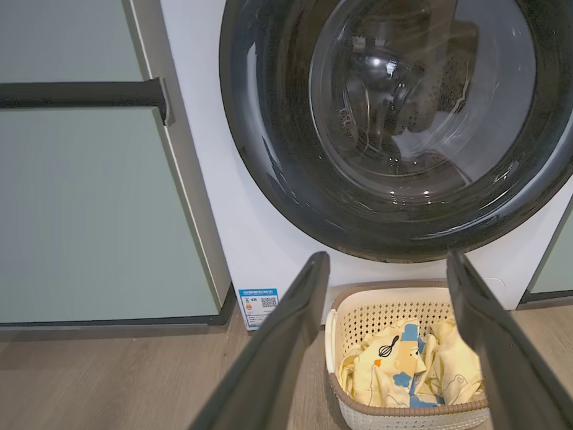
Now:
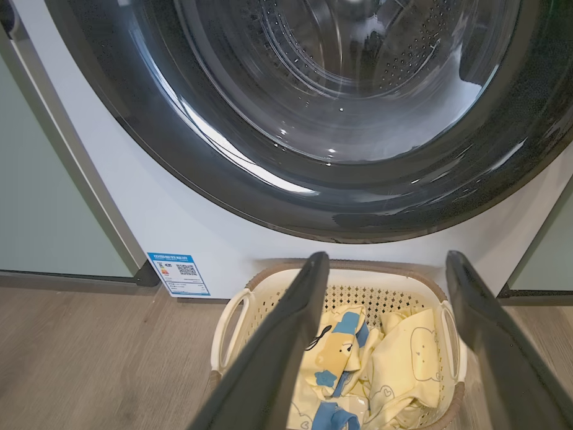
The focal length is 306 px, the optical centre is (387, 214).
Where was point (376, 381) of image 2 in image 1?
[448, 373]
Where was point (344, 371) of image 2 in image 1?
[414, 373]
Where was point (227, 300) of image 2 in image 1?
hidden
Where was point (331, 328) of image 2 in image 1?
[399, 337]
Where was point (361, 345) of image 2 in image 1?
[422, 351]
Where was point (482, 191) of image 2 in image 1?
[514, 213]
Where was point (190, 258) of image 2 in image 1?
[275, 291]
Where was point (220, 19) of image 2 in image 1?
[333, 110]
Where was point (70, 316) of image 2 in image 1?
[150, 359]
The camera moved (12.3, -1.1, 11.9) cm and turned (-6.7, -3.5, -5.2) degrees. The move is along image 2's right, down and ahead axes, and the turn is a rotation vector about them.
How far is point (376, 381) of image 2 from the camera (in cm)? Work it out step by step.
Same point in image 1: (448, 373)
Lens distortion: small
With the camera's turn undone = (448, 373) rotated by (6.7, 3.5, 5.2) degrees = (451, 337)
Parallax in x = 451 - 376 = 75 px
Pixels from centre = 451 - 387 = 64 px
Depth = (focal length * move right - pixels from centre * move ahead) / parallax = (306 * 12.3 - 64 * 11.9) / 75 = (3763.8 - 761.6) / 75 = 3002.2 / 75 = 40.0 cm
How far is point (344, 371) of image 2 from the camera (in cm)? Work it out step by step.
Same point in image 1: (414, 373)
Lens distortion: small
With the camera's turn undone = (414, 373) rotated by (6.7, 3.5, 5.2) degrees = (419, 333)
Parallax in x = 419 - 344 = 75 px
Pixels from centre = 419 - 387 = 32 px
Depth = (focal length * move right - pixels from centre * move ahead) / parallax = (306 * 12.3 - 32 * 11.9) / 75 = (3763.8 - 380.8) / 75 = 3383 / 75 = 45.1 cm
